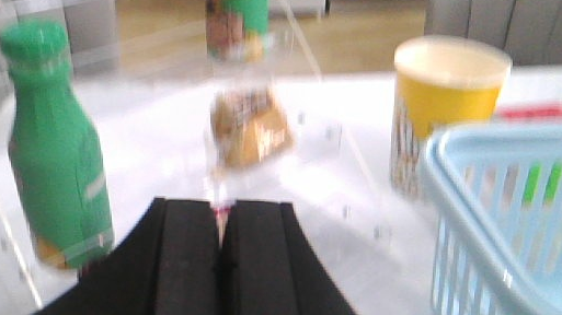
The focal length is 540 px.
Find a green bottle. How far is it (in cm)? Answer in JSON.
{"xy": [55, 156], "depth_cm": 38.2}
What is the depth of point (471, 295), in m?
0.398
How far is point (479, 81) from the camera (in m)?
0.556
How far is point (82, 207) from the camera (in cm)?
40.8
